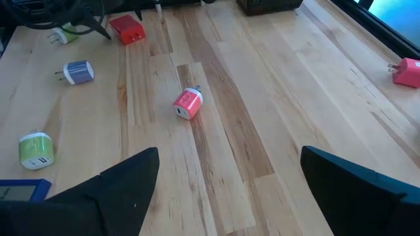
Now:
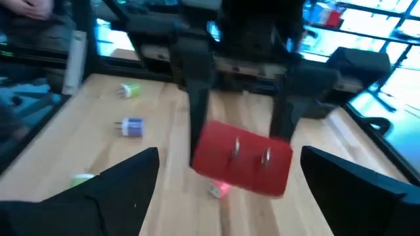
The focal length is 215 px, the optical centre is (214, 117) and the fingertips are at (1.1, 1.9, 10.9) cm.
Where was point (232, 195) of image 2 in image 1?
[203, 112]
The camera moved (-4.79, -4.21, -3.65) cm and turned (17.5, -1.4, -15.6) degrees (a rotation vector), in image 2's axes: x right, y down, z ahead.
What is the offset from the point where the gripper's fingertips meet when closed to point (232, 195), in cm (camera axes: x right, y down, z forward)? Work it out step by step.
Match in image 1: (203, 112)
Lens distortion: small
Corrected for the turn = (203, 112) rotated by (-17.5, 1.4, 15.6) degrees = (201, 176)
Disparity in x = 201 - 232 = -31 px
Pixels from centre = 201 - 214 = -13 px
Depth = (focal length * move right - pixels from centre * move ahead) / disparity = (215 * (-4.79) - (-13) * (-3.65)) / (-31) = (-1029.85 - 47.45) / (-31) = -1077.3 / (-31) = 34.8 cm
Right of the camera: about 2.9 cm
Down from the camera: about 12.8 cm
From the fingertips = (right, down, depth) - fingertips = (2.9, 12.8, 34.8) - (1.1, 1.9, 10.9) = (1.8, 10.9, 23.9) cm
Would the fingertips close on that exact spot? no
